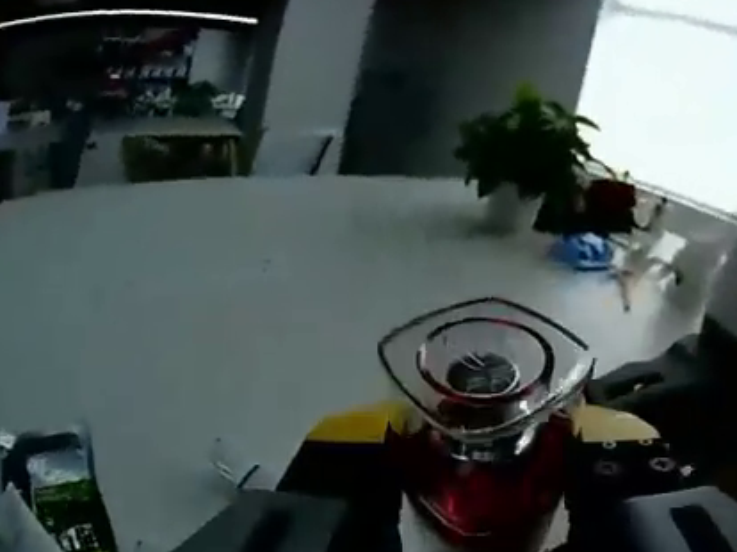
(1) Distance, point [381, 155] to the white table at [186, 273]?
A. 2.115 m B. 3.088 m
Solution: B
(2) Checking: how far is point [372, 421] from my camera right now?
A. 0.063 m B. 0.104 m
Solution: B
(3) Tell me the distance from the viewpoint to point [639, 171].
A. 1.689 m B. 8.154 m C. 3.711 m D. 0.769 m
Solution: A
